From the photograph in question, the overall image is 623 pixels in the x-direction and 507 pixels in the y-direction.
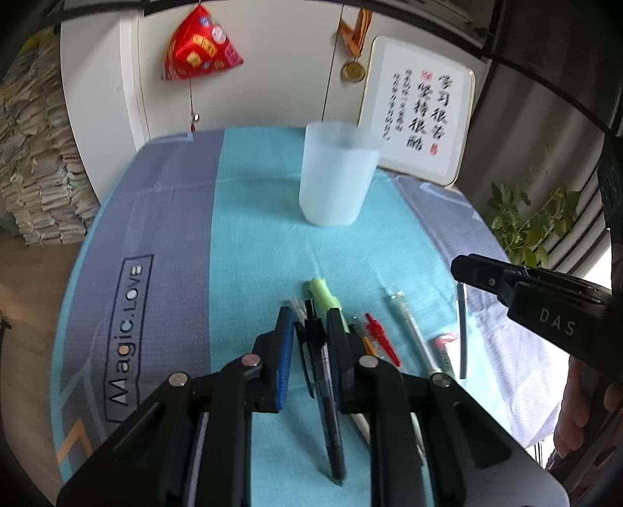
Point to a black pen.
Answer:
(328, 394)

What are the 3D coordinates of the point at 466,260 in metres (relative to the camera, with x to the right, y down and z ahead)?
(0.101, 0.004, 0.134)

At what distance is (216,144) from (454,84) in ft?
1.38

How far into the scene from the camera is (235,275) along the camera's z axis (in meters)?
0.20

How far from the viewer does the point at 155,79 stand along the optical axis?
0.39 m

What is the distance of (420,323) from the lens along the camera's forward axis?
0.20 metres

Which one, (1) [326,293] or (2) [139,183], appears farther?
(2) [139,183]

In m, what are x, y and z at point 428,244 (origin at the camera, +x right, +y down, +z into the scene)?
(0.139, -0.012, 0.263)

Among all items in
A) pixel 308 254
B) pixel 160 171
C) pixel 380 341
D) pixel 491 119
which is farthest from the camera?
pixel 491 119

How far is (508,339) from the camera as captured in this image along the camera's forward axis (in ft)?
0.62

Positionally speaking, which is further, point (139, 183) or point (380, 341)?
point (139, 183)

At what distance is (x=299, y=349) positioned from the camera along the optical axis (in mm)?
169

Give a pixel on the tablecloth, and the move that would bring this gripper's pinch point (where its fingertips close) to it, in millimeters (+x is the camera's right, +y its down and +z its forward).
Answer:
(252,233), offset (-60, -56, 105)

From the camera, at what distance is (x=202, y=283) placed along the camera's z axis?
7.57 inches

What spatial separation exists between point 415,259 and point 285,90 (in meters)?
0.54

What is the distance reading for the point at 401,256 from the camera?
0.804ft

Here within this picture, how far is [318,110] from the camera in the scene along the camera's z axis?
57.5 centimetres

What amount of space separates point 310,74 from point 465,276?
0.60 metres

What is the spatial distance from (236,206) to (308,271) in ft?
0.38
